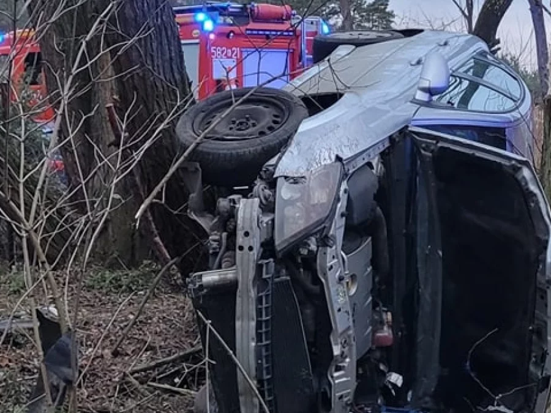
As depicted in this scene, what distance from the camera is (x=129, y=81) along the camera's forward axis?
5693mm

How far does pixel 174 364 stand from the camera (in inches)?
194

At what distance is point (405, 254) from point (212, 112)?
1134 mm

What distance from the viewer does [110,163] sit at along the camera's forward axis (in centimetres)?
537

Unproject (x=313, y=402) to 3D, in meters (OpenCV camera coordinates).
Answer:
(0.15, 0.76, 3.41)

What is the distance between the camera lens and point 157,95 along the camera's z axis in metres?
5.72

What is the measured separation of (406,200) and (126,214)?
3.03 m

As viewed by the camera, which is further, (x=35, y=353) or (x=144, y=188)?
(x=144, y=188)

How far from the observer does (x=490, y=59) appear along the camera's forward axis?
5.20 metres

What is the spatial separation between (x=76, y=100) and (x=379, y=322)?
3.44 meters

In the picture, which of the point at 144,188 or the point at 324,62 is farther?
the point at 144,188

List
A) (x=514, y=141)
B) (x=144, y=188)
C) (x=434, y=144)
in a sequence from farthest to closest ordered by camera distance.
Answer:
(x=144, y=188) > (x=514, y=141) > (x=434, y=144)

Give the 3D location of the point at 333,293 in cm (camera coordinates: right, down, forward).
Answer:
(22, 33, 330)

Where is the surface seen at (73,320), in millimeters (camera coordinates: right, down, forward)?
(-844, 477, 3702)

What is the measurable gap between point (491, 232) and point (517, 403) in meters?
0.81

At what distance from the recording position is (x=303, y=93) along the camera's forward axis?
4.32 metres

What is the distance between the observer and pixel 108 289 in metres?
6.35

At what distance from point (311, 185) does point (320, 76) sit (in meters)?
1.28

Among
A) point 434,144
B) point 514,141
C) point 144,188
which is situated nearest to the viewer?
point 434,144

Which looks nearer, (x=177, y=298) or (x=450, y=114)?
(x=450, y=114)

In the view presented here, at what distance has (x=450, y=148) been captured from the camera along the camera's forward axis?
379cm

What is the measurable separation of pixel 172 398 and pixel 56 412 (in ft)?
2.89

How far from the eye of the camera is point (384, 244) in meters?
3.95
